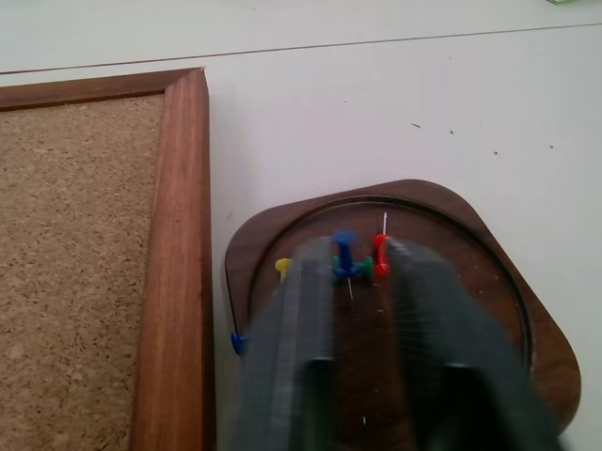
> Which one's further back, the dark brown tray at pixel (442, 197) or the spot at pixel (125, 94)?
the spot at pixel (125, 94)
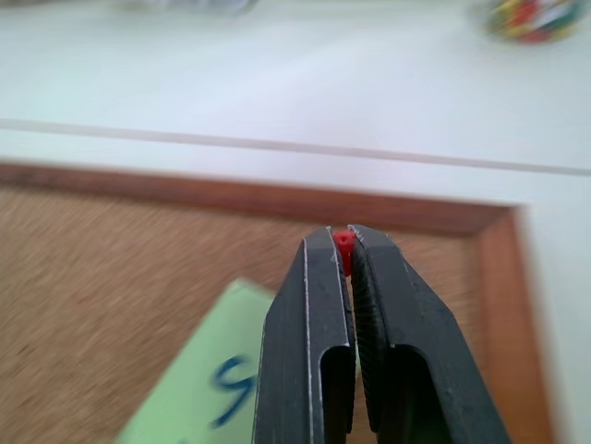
> Which one's further back, the red pushpin at pixel (344, 242) or the spot at pixel (153, 409)?
the spot at pixel (153, 409)
